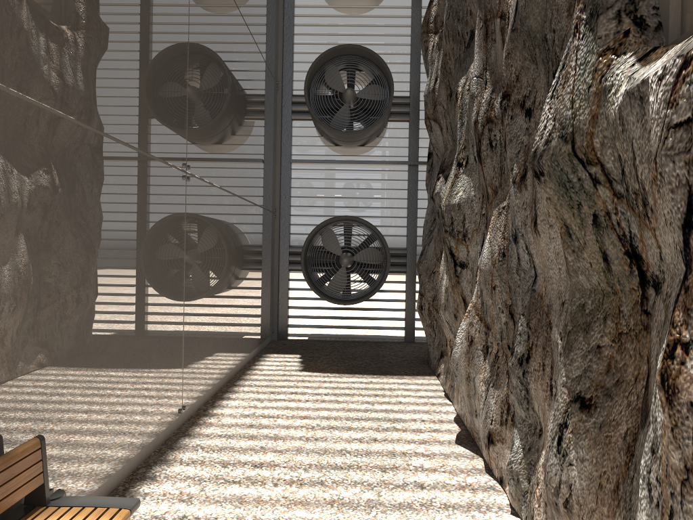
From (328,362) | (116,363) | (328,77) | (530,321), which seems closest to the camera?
(530,321)

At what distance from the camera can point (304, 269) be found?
1075cm

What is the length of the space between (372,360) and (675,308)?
323 inches

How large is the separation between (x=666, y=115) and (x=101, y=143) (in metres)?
3.41

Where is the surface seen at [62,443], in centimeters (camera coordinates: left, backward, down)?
(168, -356, 109)

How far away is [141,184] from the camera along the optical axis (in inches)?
186

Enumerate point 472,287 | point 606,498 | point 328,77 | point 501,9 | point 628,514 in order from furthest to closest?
point 328,77 → point 472,287 → point 501,9 → point 606,498 → point 628,514

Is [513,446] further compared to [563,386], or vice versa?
[513,446]

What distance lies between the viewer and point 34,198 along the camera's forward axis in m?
3.21

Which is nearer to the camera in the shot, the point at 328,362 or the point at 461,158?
the point at 461,158

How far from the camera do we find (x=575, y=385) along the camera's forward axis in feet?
9.84

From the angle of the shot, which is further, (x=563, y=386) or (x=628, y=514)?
(x=563, y=386)

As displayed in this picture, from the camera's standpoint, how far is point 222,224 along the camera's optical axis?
752 centimetres

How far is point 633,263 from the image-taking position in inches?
101

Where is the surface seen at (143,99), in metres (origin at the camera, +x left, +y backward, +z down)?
(1.60, -4.75, -1.27)

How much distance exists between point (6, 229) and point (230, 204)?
197 inches

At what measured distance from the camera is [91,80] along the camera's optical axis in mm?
3833

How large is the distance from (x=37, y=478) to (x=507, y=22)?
14.3 feet

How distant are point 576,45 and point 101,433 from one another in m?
3.75

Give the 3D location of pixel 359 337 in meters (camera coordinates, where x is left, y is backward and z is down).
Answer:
(-0.25, -12.01, 1.55)

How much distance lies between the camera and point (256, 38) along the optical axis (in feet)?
31.4

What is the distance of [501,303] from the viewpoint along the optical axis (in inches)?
190

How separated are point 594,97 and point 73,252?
2995 mm
